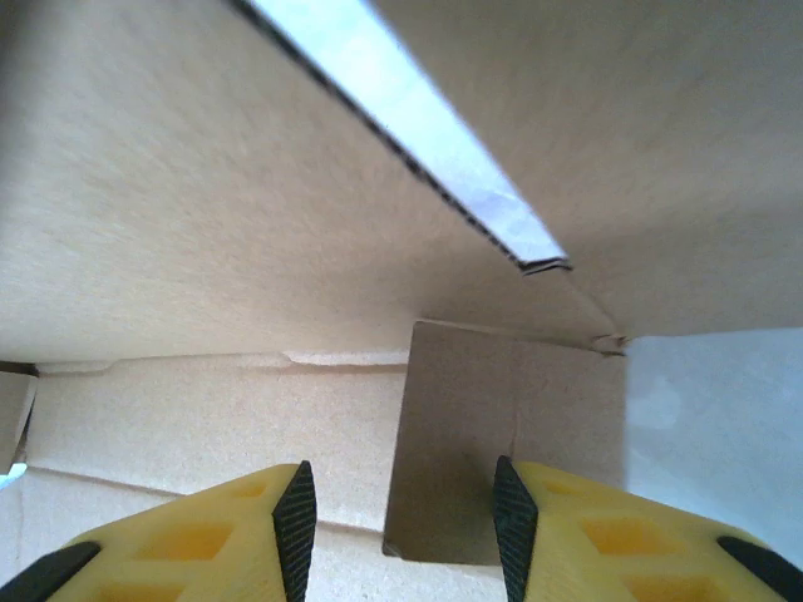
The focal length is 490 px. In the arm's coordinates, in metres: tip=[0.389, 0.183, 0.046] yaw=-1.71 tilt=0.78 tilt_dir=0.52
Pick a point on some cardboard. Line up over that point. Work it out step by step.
Cardboard: pixel (486, 395)
Where the gripper would land: (403, 488)
Gap right in the picture ≈ 0.012 m
Gap up in the picture ≈ 0.017 m
Picture right, in the arm's axes = (cos(yaw), sin(yaw)) = (cos(-1.71), sin(-1.71)) = (-0.139, -0.990)
Picture up, in the arm's axes = (-sin(yaw), cos(yaw)) = (0.990, -0.139)
Move = gap right * picture right + gap up * picture up = 0.012 * (-0.139, -0.990) + 0.017 * (0.990, -0.139) = (0.015, -0.014) m
Goal = tip + move = (0.389, 0.183) + (0.015, -0.014) = (0.404, 0.169) m
Length of the move = sqrt(0.015^2 + (-0.014)^2) = 0.021 m
Lined up before moving (within 0.02 m)? 0.021 >= 0.02, so no
